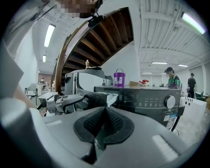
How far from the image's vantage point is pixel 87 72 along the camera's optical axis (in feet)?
2.013

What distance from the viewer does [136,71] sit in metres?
1.472

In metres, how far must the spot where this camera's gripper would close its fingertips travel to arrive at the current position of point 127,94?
0.179

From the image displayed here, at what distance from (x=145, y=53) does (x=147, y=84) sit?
2623mm

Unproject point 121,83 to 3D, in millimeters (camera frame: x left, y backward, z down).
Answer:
(-195, -619, 5)

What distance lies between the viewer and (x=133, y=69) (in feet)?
4.936

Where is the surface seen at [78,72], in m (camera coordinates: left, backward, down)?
(0.369, -0.619, -0.129)

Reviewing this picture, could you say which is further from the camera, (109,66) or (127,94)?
(109,66)

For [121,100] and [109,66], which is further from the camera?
[109,66]

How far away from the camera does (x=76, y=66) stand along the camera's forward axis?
4.829 feet

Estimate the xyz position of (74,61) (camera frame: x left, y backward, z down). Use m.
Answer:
(0.923, -1.255, -0.608)

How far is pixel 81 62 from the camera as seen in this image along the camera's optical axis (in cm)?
139.0

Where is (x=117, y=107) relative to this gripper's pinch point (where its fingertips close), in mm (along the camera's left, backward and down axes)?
(-74, -150, 87)

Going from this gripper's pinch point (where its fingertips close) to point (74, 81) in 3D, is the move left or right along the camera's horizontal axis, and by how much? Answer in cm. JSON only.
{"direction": "left", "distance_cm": 43.8}

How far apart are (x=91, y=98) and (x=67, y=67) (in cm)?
157.9

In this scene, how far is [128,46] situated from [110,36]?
84.9 cm

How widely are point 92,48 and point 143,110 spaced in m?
1.525

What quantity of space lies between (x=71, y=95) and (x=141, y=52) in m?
3.125

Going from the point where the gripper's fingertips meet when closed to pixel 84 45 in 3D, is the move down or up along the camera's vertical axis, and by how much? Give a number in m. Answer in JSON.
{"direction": "up", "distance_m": 0.964}

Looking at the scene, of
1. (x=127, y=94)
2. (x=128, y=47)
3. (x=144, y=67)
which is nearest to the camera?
(x=127, y=94)

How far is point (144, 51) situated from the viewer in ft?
6.132

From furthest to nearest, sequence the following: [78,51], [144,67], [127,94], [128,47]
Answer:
[144,67]
[128,47]
[78,51]
[127,94]

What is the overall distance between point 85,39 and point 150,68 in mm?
5400

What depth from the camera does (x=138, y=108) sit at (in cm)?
20.6

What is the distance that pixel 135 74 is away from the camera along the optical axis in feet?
4.874

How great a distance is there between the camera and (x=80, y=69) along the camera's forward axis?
161.7 cm
